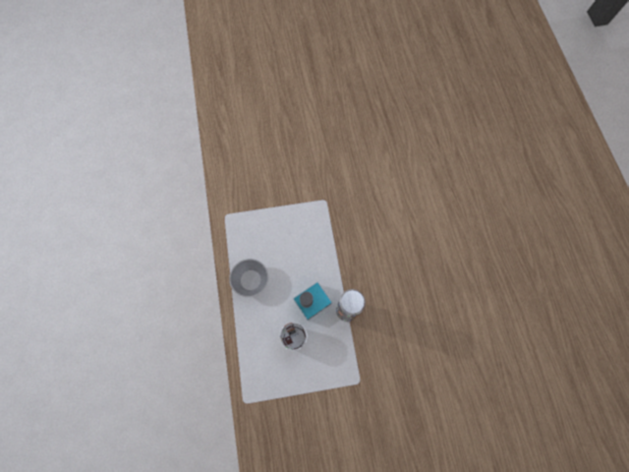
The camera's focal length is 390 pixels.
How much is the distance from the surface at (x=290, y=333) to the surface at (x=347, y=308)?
0.183 m
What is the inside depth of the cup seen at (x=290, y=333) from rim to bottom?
0.048 m
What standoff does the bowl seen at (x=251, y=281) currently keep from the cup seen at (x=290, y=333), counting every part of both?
0.095 m
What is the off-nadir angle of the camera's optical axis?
18°
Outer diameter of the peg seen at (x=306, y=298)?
0.029 m
